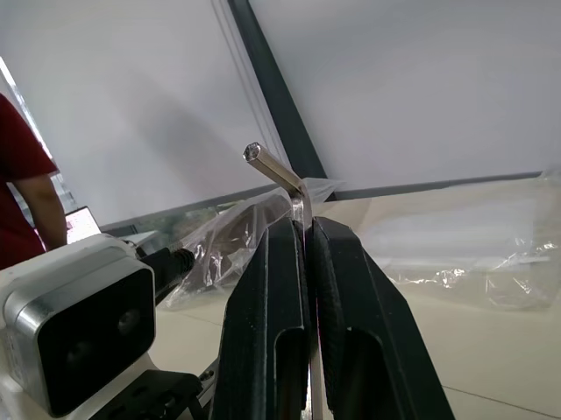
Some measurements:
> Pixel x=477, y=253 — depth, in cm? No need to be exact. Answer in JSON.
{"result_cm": 33}
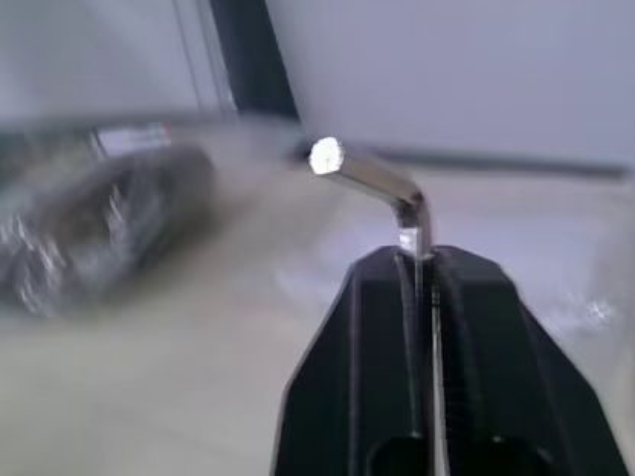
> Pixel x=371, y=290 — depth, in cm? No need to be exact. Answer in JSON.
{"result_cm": 8}
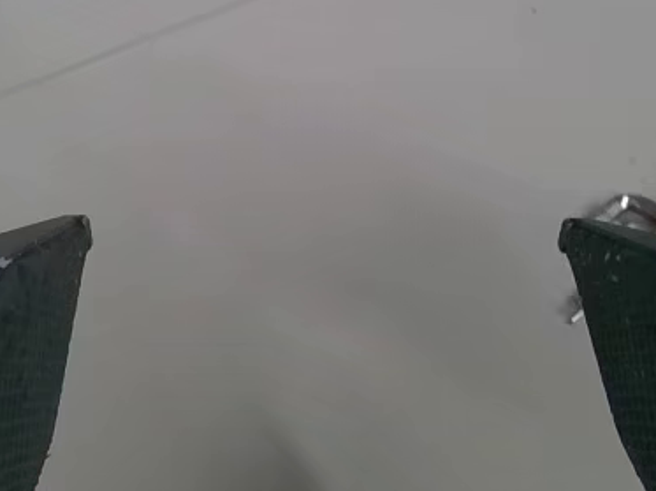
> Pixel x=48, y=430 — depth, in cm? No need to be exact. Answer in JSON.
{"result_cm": 8}
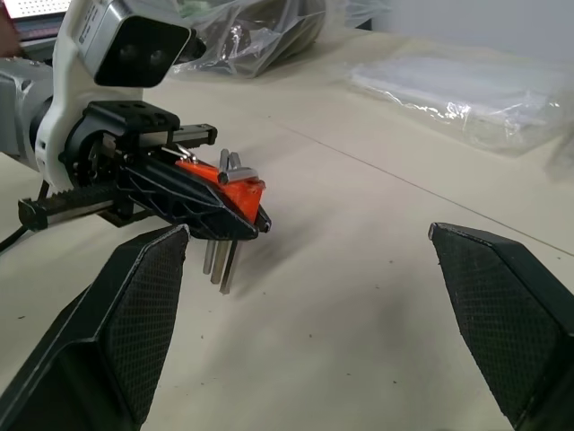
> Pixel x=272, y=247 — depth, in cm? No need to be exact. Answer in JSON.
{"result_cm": 23}
